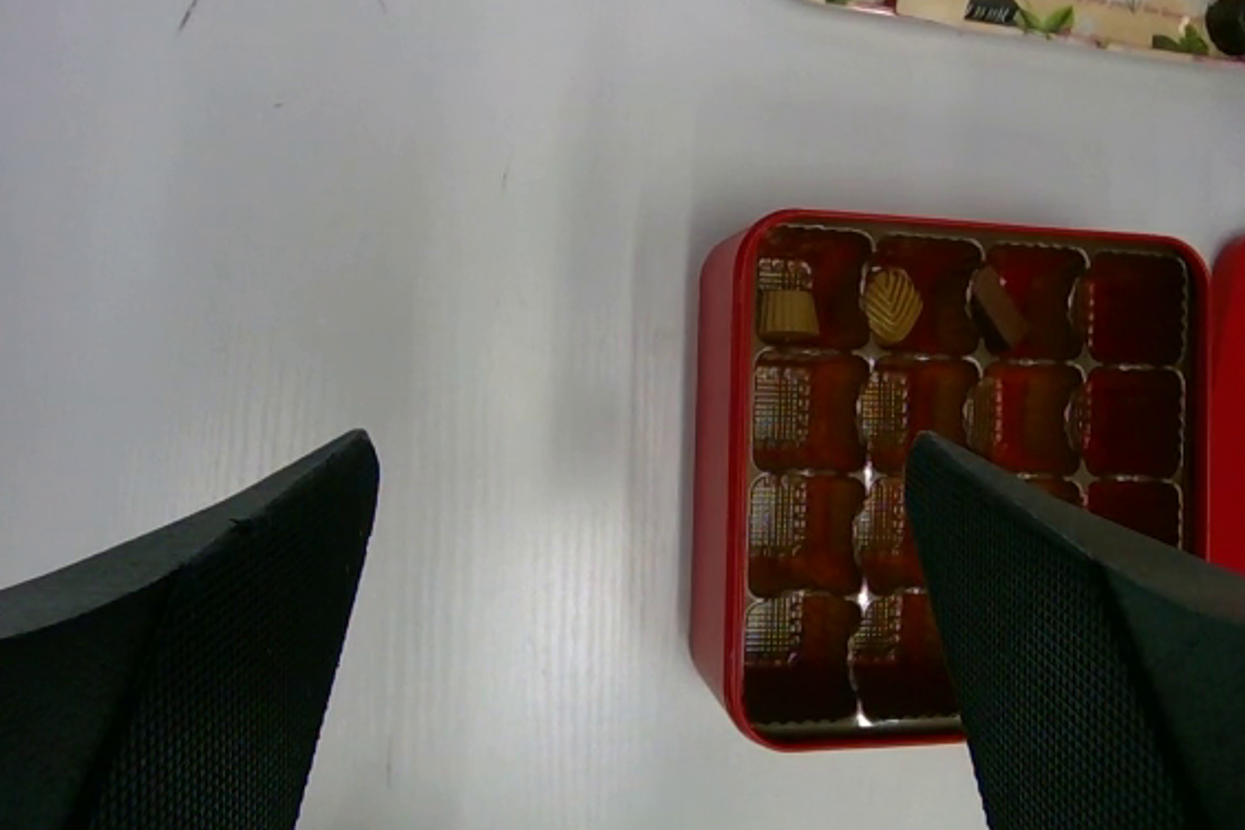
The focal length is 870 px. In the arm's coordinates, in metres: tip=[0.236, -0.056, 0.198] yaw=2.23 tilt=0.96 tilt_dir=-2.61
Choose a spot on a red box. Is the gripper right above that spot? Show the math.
Red box: at (1091, 407)
Spot straight below the gripper: (557, 439)
Gap right in the picture ≈ 0.194 m
Gap up in the picture ≈ 0.013 m
Picture right, in the arm's axes = (cos(yaw), sin(yaw)) = (cos(2.23), sin(2.23)) = (-0.612, 0.790)
Picture up, in the arm's axes = (-sin(yaw), cos(yaw)) = (-0.790, -0.612)
Move = gap right × picture right + gap up × picture up = 0.194 × (-0.612, 0.790) + 0.013 × (-0.790, -0.612) = (-0.129, 0.145) m
Goal = tip + move = (0.236, -0.056) + (-0.129, 0.145) = (0.107, 0.089) m
Distance to move = √((-0.129)² + 0.145²) = 0.194 m
Lined up (within 0.02 m)? 0.194 ≥ 0.02, so no
